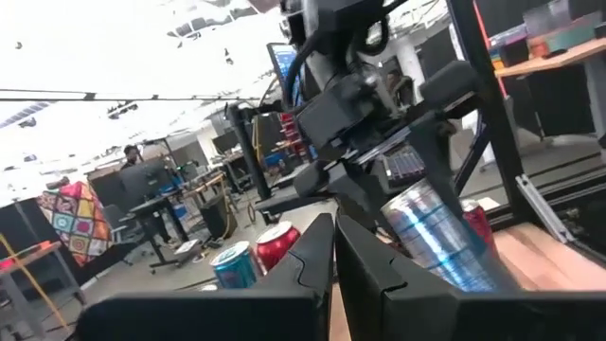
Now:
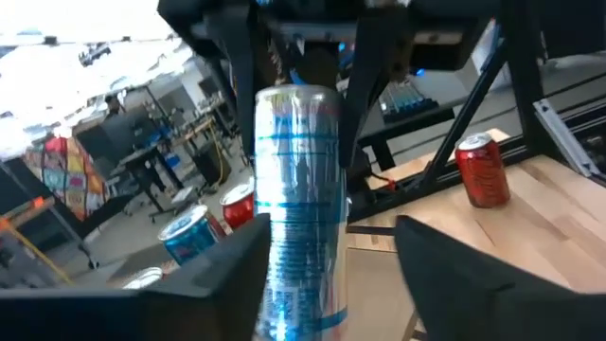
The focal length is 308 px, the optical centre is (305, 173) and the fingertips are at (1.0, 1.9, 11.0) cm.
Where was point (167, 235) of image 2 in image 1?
[216, 262]
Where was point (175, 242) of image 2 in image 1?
[223, 268]
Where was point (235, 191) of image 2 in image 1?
[268, 233]
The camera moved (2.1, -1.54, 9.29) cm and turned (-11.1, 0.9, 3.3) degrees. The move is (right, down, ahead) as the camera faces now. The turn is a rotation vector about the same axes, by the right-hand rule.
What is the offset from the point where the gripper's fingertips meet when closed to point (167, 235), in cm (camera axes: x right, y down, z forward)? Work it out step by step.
Same point in image 1: (216, 262)
Lens distortion: small
Corrected for the turn = (216, 262) rotated by (11.1, -0.9, -3.3) degrees = (218, 205)
Parallax in x = 218 - 167 = 51 px
Pixels from centre = 218 - 305 = -87 px
Depth = (focal length * move right - pixels from centre * move ahead) / parallax = (308 * 2.1 - (-87) * 9.29) / 51 = (646.8 - (-808.23)) / 51 = 1455.03 / 51 = 28.5 cm
Right of the camera: about -13.0 cm
Down from the camera: about 5.8 cm
Offset = (right, down, depth) - fingertips = (-13.0, 5.8, 28.5) - (1.0, 1.9, 11.0) = (-14.0, 3.9, 17.5) cm
Between the fingers? no
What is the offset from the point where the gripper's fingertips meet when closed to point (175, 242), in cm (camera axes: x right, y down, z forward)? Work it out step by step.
Same point in image 1: (223, 268)
Lens distortion: small
Corrected for the turn = (223, 268) rotated by (11.1, -0.9, -3.3) degrees = (225, 210)
Parallax in x = 225 - 175 = 50 px
Pixels from centre = 225 - 305 = -80 px
Depth = (focal length * move right - pixels from centre * move ahead) / parallax = (308 * 2.1 - (-80) * 9.29) / 50 = (646.8 - (-743.2)) / 50 = 1390 / 50 = 27.8 cm
Right of the camera = (x - centre x) * depth / focal length = (175 - 305) * 27.8 / 308 = -11.7 cm
Down from the camera = (y - centre y) * depth / focal length = (242 - 173) * 27.8 / 308 = 6.2 cm
Offset = (right, down, depth) - fingertips = (-11.7, 6.2, 27.8) - (1.0, 1.9, 11.0) = (-12.7, 4.3, 16.8) cm
Between the fingers? no
